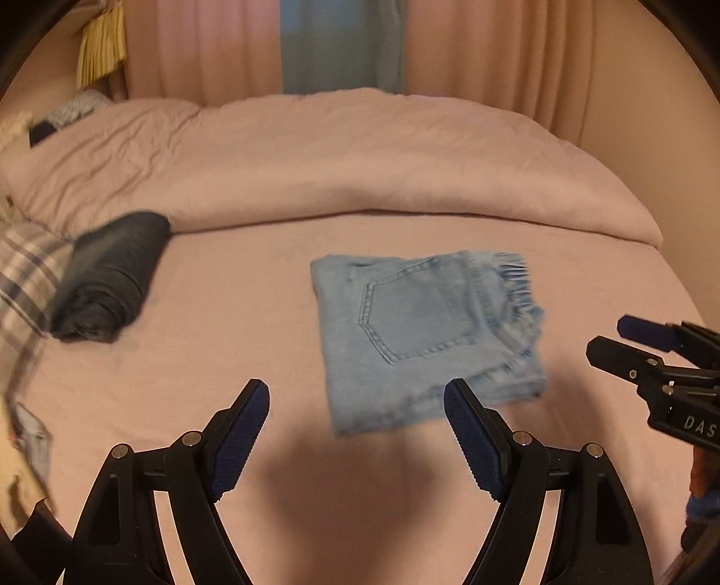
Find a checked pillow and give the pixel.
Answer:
(25,279)

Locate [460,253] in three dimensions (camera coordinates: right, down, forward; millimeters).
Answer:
(103, -55, 269)

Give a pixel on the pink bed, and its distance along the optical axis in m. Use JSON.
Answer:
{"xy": [252, 315], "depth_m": 0.300}

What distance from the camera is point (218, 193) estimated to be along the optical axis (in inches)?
15.04

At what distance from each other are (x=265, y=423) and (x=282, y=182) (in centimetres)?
33.6

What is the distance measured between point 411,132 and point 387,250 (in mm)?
357

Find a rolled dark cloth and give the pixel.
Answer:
[108,279]

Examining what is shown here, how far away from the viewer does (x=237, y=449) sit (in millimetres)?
77

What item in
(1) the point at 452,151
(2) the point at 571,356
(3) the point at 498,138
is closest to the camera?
(2) the point at 571,356

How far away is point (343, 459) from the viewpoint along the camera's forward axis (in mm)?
204

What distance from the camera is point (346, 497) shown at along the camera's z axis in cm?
18.2

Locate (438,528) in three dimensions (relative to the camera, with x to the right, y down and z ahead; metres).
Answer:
(0.063, 0.174, 0.161)

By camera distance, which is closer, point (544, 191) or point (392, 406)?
point (392, 406)

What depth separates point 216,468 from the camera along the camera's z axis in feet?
0.205

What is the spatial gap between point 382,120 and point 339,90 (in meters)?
0.345

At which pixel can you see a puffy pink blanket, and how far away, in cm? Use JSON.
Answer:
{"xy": [360, 167], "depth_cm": 38.7}

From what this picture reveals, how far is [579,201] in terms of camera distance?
1.306 ft

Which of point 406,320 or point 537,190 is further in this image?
point 537,190

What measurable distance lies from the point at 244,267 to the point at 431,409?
289mm

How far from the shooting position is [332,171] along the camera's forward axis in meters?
0.383

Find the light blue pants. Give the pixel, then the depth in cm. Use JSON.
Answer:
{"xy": [428, 333], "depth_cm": 26.0}

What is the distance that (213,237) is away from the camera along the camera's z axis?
40.1 cm
